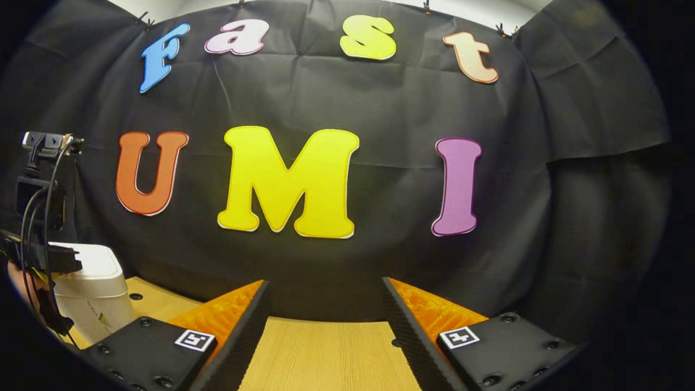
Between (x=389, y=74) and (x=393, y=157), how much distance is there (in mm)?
330

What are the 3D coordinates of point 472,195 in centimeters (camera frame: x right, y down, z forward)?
(38.9, 0.8, 64.7)

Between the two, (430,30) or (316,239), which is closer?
(316,239)

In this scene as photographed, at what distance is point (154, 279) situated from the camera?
0.55 meters

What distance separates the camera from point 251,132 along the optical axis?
58.7cm

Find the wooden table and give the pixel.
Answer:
[325,361]

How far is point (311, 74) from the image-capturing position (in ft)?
2.04

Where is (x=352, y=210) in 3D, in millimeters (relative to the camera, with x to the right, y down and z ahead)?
(14, 44, 604)

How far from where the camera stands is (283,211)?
0.58 m

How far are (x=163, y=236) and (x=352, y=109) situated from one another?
72.4 cm

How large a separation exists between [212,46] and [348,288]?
103.2 cm

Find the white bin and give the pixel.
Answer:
[89,292]

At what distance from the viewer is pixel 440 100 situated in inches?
26.06

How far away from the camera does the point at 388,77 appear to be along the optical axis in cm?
65.5

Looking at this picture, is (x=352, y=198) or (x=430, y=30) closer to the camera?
(x=352, y=198)

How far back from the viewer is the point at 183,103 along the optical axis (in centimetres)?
55.8

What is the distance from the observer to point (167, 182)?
548mm

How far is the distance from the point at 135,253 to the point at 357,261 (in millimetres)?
727
